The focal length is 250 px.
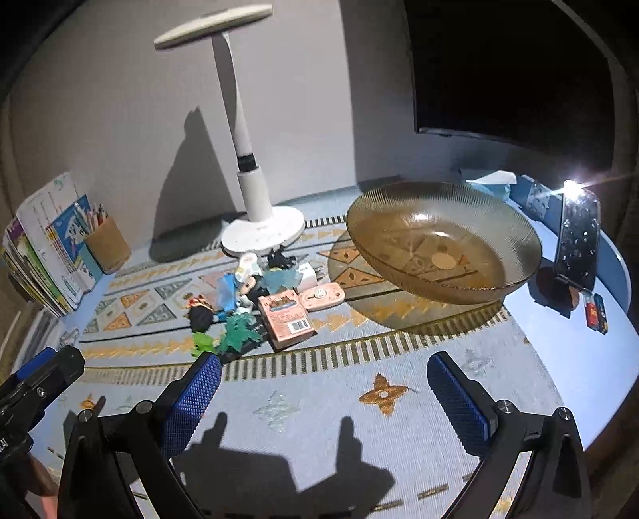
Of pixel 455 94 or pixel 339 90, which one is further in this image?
pixel 339 90

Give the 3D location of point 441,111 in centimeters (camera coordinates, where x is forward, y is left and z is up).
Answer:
(31.0, -20.5, 29.5)

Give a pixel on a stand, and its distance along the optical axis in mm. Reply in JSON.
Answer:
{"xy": [254, 193], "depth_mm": 411}

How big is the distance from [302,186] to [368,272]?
10.56 inches

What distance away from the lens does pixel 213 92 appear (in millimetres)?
328

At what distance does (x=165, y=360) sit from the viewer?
256mm

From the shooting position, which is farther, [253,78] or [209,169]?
[209,169]

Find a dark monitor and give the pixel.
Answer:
(510, 68)

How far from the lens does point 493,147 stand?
44.2cm

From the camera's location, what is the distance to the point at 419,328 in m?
0.252

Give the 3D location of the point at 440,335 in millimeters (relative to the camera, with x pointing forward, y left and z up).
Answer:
(241, -128, -57)

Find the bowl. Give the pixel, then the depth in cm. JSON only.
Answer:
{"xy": [442, 239], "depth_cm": 36.1}

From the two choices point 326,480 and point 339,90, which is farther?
point 339,90

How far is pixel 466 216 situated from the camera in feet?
1.194

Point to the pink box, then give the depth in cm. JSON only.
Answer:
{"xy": [286, 315], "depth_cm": 25.4}

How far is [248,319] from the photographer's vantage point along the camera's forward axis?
0.867 feet

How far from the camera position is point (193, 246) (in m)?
0.455

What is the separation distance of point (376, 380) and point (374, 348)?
0.036 m

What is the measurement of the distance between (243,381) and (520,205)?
2.244 feet

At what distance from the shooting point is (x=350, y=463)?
16.2cm

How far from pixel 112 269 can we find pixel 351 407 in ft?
2.016
